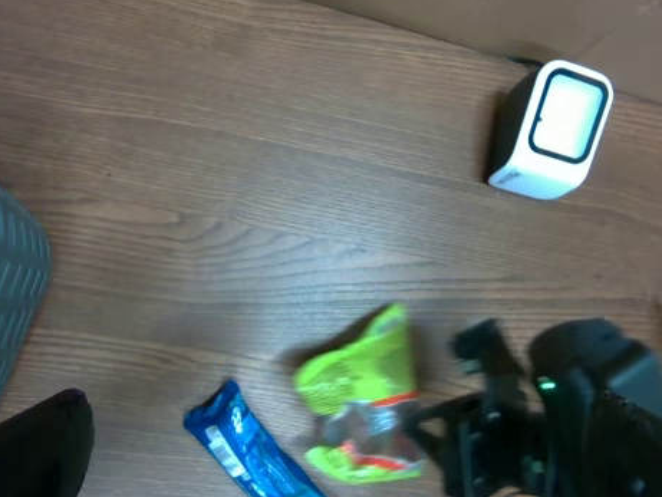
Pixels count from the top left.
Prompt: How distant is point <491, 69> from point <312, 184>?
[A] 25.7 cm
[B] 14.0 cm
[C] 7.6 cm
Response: A

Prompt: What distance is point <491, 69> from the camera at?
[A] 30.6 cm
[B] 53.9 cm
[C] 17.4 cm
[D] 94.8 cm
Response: B

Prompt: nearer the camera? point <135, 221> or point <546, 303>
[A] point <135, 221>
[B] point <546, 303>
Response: A

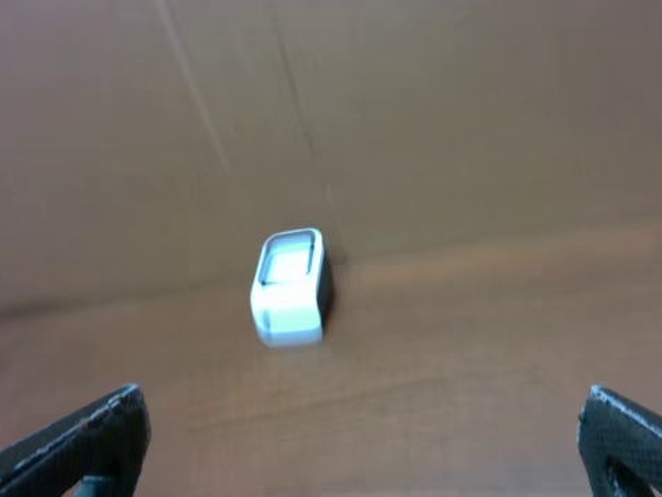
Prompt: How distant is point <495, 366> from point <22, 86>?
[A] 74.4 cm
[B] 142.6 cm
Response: A

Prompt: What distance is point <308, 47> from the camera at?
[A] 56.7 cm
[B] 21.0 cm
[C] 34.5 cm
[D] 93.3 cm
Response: A

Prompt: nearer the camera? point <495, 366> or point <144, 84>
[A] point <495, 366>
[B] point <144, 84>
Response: A

